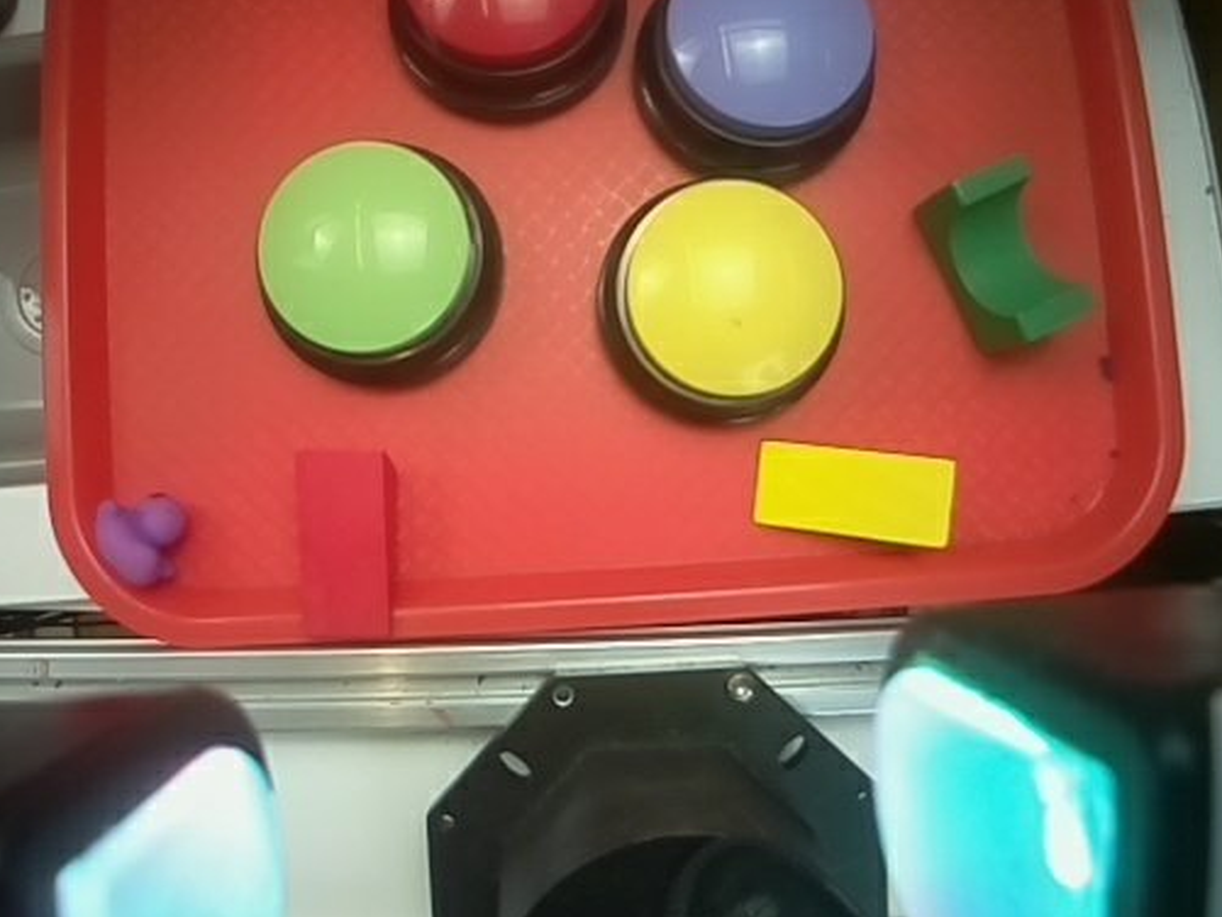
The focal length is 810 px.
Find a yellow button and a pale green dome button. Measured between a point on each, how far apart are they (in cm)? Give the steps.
Yellow button: at (728, 293), depth ≈ 26.4 cm
Pale green dome button: at (369, 257), depth ≈ 26.5 cm
Offset in the image plane ≈ 11.9 cm
Depth offset = 26.5 − 26.4 = 0.1 cm
Total distance = √(offset in the image plane² + depth offset²) = √(11.9² + 0.1²) = 11.9 cm
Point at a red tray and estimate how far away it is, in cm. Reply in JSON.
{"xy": [579, 562], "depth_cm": 29.2}
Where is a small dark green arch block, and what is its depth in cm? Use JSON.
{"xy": [1003, 257], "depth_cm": 28.6}
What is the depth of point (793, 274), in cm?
26.4
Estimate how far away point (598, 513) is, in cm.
29.2
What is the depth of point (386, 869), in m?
0.287
